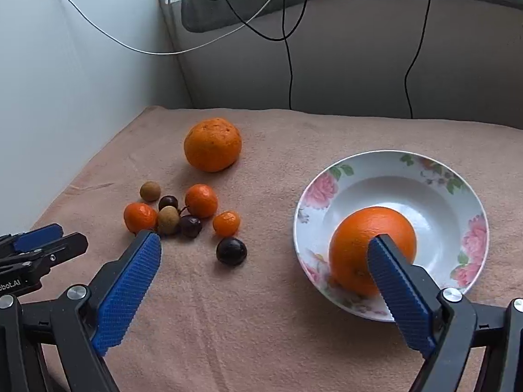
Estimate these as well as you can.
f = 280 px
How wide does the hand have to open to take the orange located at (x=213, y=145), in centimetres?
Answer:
7.2 centimetres
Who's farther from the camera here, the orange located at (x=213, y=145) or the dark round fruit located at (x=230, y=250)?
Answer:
the orange
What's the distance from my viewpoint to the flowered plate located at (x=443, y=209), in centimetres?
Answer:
22.4 centimetres
